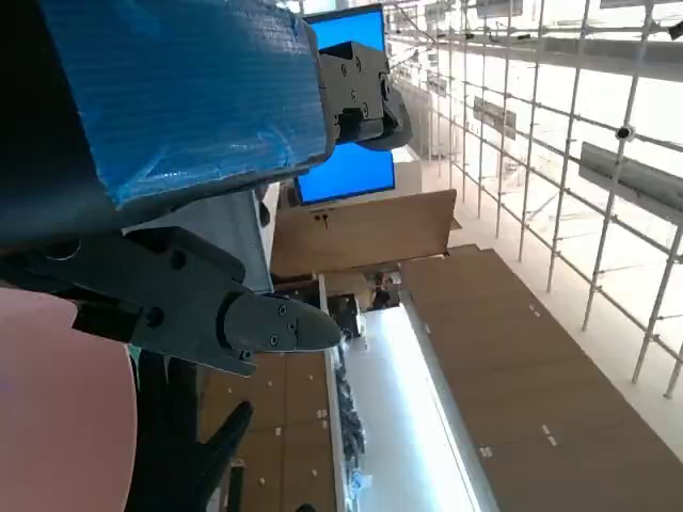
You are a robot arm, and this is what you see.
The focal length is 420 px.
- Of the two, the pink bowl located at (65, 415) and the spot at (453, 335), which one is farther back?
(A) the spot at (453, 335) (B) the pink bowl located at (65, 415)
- A
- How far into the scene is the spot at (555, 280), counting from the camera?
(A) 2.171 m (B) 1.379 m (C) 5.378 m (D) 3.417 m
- D
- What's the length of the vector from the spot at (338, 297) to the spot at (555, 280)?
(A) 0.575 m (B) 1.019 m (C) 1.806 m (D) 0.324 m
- C
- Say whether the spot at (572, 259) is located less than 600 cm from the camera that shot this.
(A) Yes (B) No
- A
